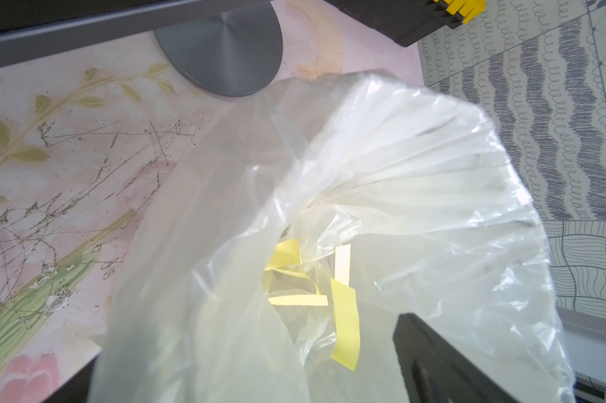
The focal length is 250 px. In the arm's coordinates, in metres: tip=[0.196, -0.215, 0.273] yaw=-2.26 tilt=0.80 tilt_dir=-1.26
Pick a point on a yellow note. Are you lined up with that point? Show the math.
Yellow note: at (345, 354)
Going straight down, the gripper lands at: (179, 265)
Offset right in the image ≈ 0.116 m
Offset up in the image ≈ -0.062 m
Image right, in the arm's axes = (cos(yaw), sin(yaw)) = (cos(-2.26), sin(-2.26)) = (-0.636, -0.772)
Image up, in the arm's axes = (-sin(yaw), cos(yaw)) = (0.772, -0.636)
Move = offset right × image right + offset up × image up = 0.116 × (-0.636, -0.772) + (-0.062) × (0.772, -0.636) = (-0.122, -0.050) m
Goal = tip + move = (0.196, -0.215) + (-0.122, -0.050) = (0.074, -0.265) m
Length of the move = √((-0.122)² + (-0.050)²) = 0.132 m
Lined up (within 0.02 m)? 0.132 ≥ 0.02, so no
